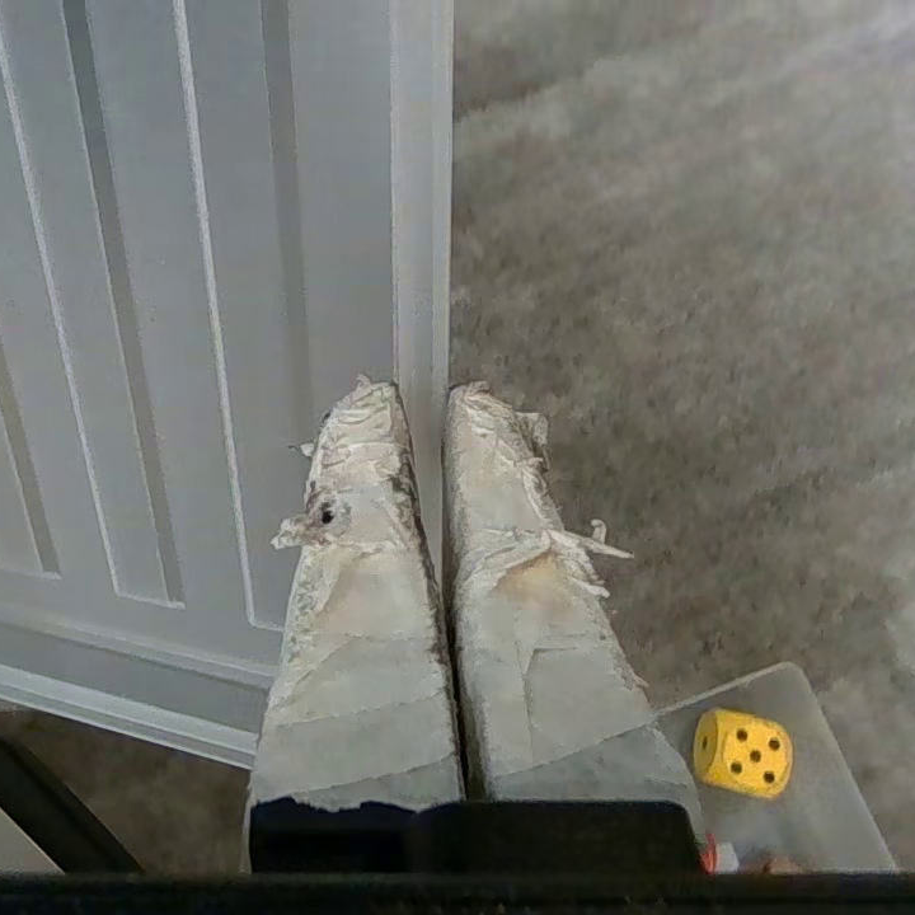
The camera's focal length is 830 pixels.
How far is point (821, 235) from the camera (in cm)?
71.3
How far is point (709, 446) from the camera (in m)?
0.667
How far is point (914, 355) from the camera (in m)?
0.680
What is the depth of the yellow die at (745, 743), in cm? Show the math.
Actual size ≈ 5.1 cm
Endpoints: (733, 791), (752, 716)
Apparent size = sqrt((752 - 733)^2 + (791 - 716)^2) = 77 px
Distance = focal length * actual size / apparent size = 830 * 5.1 / 77 = 55.0 cm
